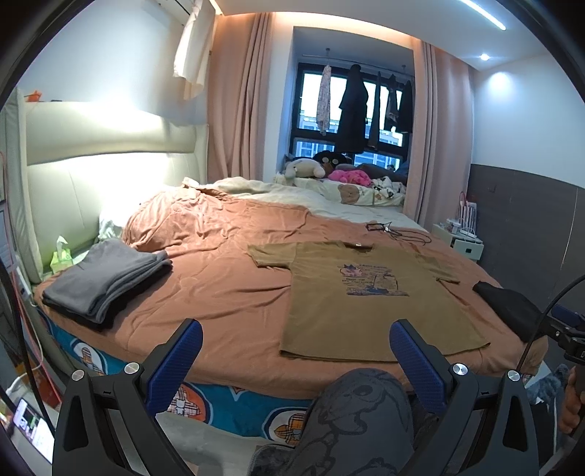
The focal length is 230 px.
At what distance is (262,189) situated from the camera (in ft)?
4.955

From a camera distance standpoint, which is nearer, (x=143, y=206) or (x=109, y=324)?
(x=109, y=324)

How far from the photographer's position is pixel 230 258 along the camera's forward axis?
2.435 ft

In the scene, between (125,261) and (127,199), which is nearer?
(125,261)

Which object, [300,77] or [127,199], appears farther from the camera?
[300,77]

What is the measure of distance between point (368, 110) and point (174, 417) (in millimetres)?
2838

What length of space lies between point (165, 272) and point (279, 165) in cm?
178.2

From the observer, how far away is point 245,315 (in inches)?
18.20

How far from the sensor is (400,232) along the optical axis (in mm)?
1230

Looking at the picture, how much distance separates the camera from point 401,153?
8.278 ft

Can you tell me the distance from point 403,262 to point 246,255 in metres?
0.610

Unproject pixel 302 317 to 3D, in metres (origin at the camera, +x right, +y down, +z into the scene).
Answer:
(0.013, 0.136, 0.478)

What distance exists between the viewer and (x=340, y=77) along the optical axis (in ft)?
6.714

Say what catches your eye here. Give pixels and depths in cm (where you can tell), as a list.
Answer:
- shirt (369, 293): 60.7 cm
- bed (227, 293): 53.9 cm
- window (311, 100)

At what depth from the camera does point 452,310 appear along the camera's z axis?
0.529m

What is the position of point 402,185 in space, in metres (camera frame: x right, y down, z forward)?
(1.079, -0.708, 2.038)

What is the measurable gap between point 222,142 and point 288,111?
822 mm

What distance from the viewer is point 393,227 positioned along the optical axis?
4.159ft
